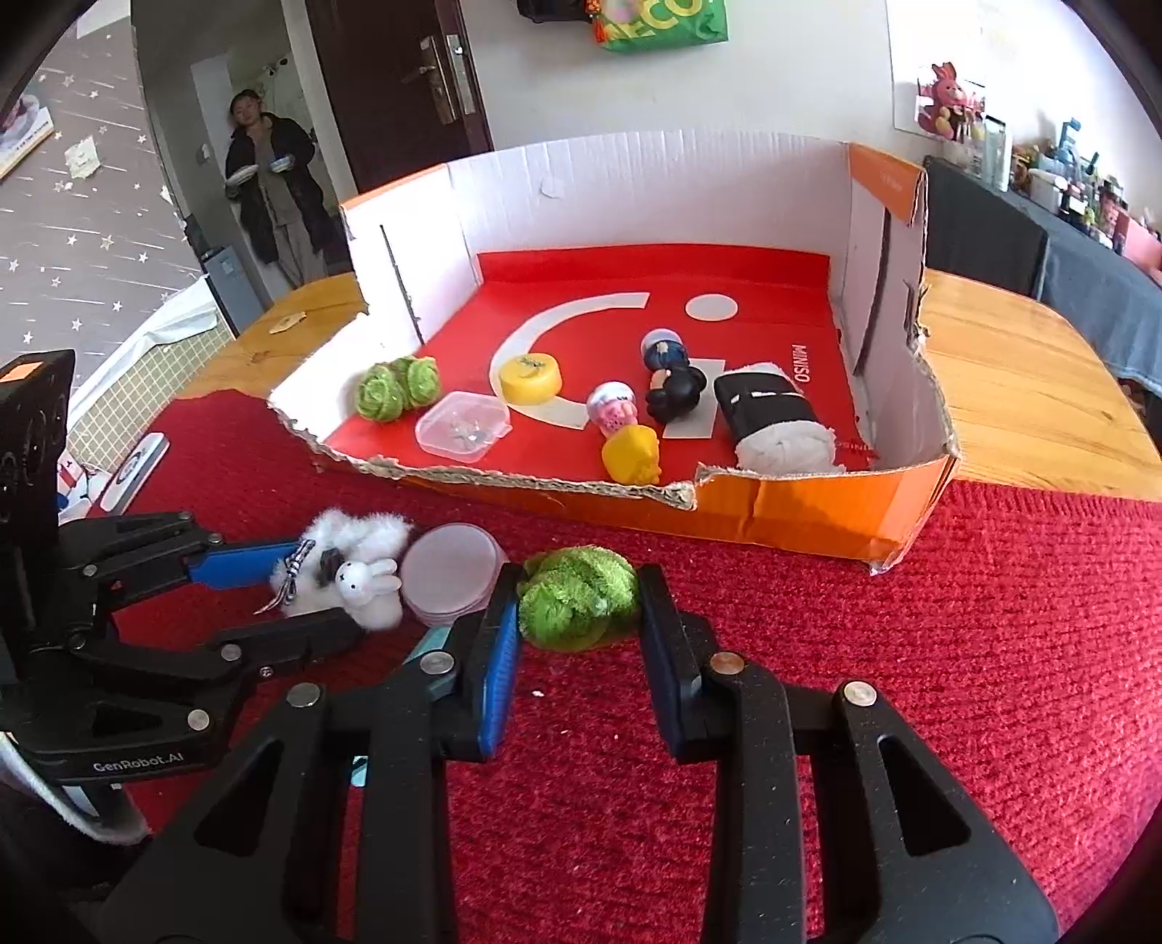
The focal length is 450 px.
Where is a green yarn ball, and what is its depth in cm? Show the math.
Pixel: (579, 595)
Edge pixels: (519, 602), (638, 596)
Size in pixels = sqrt((638 - 519)^2 + (602 - 596)^2) = 119 px
True size: about 2.8 cm
Depth = focal length * true size / size in pixels = 450 * 2.8 / 119 = 10.6 cm
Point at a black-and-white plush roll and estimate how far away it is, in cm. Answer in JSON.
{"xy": [781, 437], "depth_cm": 13.5}
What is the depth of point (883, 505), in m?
0.099
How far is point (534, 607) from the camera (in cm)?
10.1
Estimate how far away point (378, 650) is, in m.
0.139
